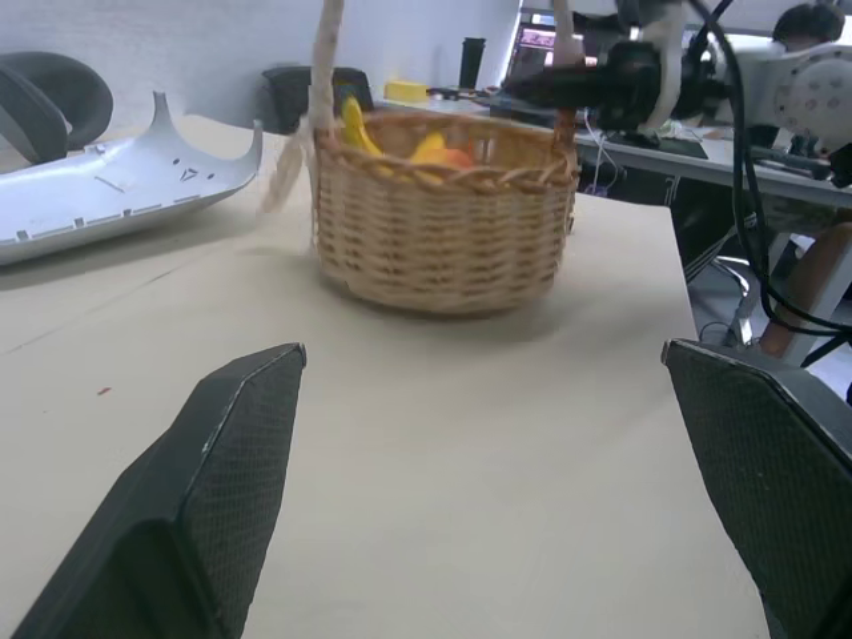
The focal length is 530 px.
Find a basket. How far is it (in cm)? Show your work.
Location: (445, 240)
Edge pixels: (313, 147), (576, 180)
Span in the image = √((576 − 313)² + (180 − 147)²) = 265 px
Physical span ≈ 17.4 cm
Distance from the camera = focal length × physical span ÷ span in the image = 530 × 17.4 ÷ 265 = 34.8 cm
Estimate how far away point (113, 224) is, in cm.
37.8
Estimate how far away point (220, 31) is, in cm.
83.5
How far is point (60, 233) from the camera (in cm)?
36.0
